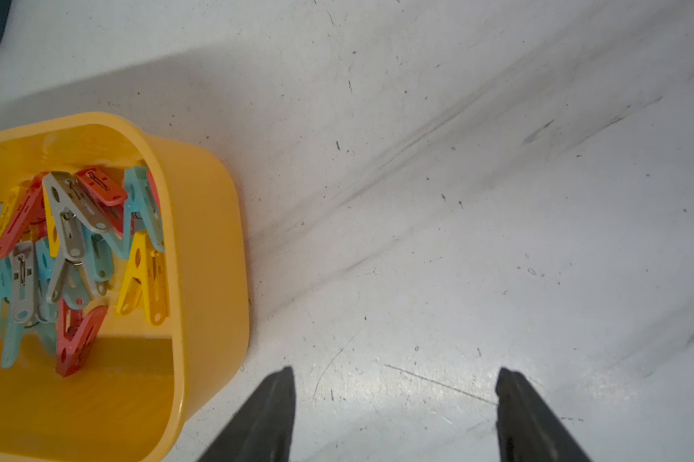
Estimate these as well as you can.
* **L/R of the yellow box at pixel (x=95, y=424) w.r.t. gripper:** Left
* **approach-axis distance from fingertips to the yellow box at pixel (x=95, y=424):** 71 mm
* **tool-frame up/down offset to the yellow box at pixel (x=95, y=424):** 128 mm down
